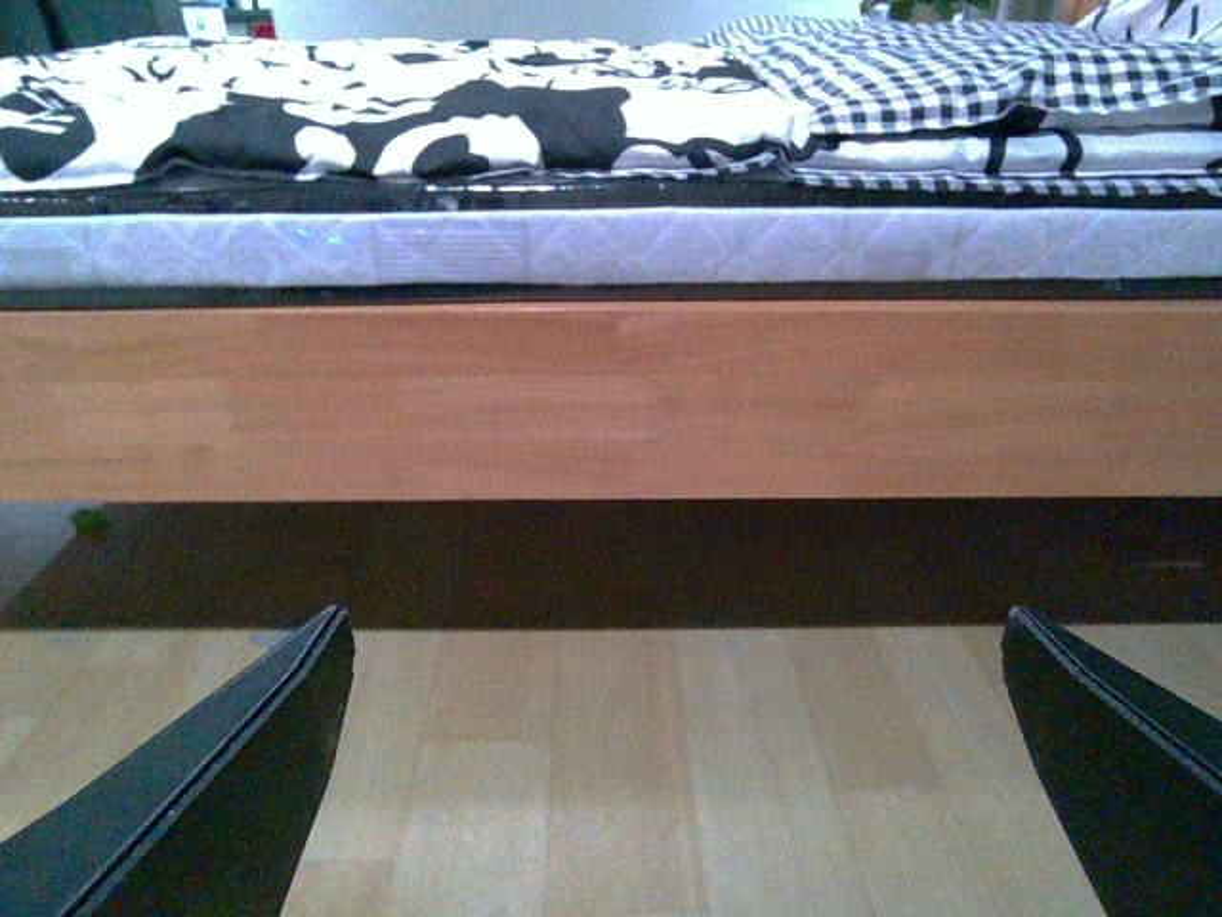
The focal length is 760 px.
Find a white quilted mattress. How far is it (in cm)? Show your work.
Pixel: (655, 243)
Endpoints: (610, 209), (611, 284)
Size in pixels = √((611 - 610)² + (284 - 209)²) = 75 px
Physical size ≈ 5.7 cm
Distance from the camera = focal length × physical size / size in pixels = 760 × 5.7 / 75 = 57.8 cm
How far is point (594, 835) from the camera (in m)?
0.667
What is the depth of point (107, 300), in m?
0.603
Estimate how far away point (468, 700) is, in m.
0.797
